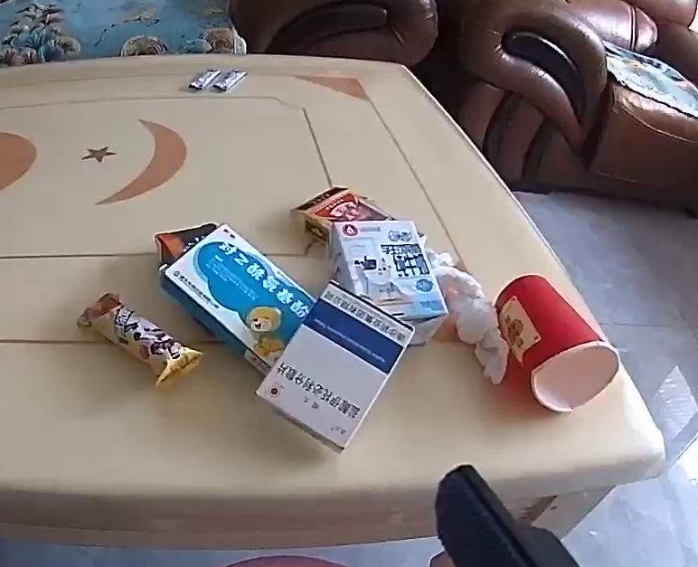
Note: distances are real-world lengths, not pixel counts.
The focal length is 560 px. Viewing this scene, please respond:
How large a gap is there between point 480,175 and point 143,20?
97.6cm

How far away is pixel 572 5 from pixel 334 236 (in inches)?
75.06

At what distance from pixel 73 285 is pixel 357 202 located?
255 mm

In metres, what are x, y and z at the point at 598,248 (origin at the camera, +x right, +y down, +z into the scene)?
(0.730, -0.109, 1.501)

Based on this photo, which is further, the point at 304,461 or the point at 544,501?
the point at 544,501

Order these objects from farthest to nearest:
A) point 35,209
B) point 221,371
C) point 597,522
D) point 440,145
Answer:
point 597,522, point 440,145, point 35,209, point 221,371

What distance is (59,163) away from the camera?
533 mm

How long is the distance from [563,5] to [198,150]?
124.7 centimetres

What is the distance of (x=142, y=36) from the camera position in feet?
3.751

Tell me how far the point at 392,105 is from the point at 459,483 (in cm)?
72.8

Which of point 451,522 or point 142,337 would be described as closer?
point 451,522

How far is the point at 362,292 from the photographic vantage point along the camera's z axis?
1.205 feet

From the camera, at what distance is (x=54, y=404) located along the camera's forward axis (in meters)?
0.307

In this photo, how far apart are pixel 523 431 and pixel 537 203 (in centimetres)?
138.6

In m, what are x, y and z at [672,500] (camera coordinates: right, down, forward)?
(0.651, 0.386, 0.886)

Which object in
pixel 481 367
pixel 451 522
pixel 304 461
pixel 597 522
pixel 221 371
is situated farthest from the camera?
pixel 597 522

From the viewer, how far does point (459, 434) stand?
350 millimetres

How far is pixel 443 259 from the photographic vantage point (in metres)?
0.409

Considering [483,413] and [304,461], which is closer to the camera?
[304,461]

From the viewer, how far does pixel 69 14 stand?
117.3 centimetres

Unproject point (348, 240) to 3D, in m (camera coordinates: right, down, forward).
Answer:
(0.000, -0.030, 0.391)

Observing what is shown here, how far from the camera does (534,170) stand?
1.605m

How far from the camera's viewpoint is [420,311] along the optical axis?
14.53 inches
